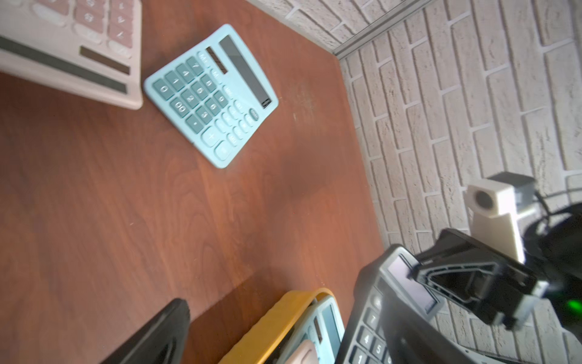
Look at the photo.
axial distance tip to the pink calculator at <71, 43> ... 0.132m
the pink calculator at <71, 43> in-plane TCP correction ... 0.171m left / 0.111m up
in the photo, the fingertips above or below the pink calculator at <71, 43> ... below
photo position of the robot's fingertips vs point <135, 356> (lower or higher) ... higher
